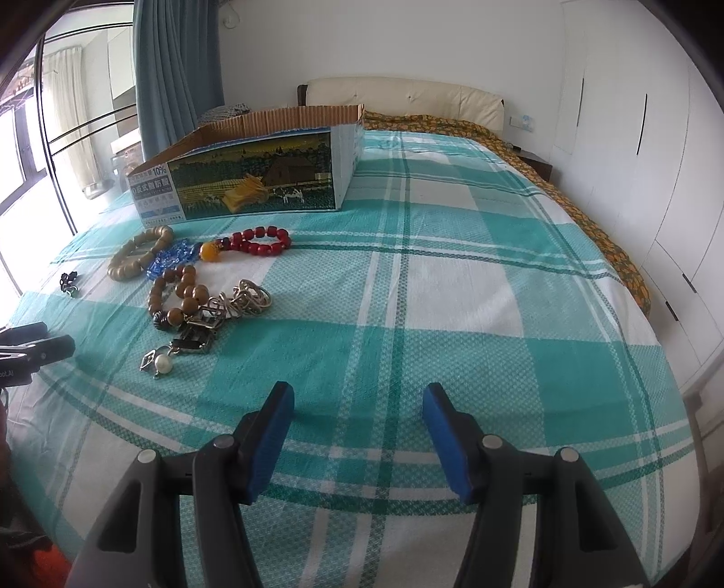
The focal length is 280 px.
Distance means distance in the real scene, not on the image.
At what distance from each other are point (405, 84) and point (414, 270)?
2.311 metres

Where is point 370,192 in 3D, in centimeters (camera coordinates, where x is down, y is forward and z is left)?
(-13.4, 29.1, -1.5)

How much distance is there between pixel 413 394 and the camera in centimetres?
12.5

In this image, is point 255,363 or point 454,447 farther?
point 255,363

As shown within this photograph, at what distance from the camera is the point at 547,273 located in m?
0.188

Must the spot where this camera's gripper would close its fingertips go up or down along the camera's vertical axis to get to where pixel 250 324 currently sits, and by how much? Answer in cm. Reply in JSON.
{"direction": "up", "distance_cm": 2.9}

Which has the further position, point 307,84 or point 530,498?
point 307,84

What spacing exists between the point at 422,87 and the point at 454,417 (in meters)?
2.437

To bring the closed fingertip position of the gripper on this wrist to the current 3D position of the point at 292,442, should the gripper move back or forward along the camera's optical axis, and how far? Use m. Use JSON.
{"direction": "back", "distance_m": 0.019}

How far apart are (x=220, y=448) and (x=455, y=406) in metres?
0.100

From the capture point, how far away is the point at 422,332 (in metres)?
0.151

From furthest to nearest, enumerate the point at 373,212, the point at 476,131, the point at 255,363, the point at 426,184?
1. the point at 476,131
2. the point at 426,184
3. the point at 373,212
4. the point at 255,363

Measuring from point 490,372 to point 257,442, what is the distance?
11.5 cm

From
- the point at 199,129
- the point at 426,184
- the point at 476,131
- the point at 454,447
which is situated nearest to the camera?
the point at 454,447

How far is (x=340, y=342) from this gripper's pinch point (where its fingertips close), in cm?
3.0

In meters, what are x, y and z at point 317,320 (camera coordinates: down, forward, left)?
(0.004, 0.160, 0.022)

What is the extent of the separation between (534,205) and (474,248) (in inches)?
6.65

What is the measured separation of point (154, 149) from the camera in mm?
1215

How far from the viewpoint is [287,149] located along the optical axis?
21.3 cm

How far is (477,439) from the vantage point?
74 mm

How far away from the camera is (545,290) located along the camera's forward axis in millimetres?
174

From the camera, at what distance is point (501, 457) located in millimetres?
63

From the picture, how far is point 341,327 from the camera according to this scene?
0.512ft

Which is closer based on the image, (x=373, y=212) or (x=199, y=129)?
(x=373, y=212)

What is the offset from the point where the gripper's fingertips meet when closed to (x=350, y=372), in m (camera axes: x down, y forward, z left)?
(-0.007, 0.006, 0.004)

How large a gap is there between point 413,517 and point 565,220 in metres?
0.341

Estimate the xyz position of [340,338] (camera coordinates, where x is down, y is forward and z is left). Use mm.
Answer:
(14, 151, 9)
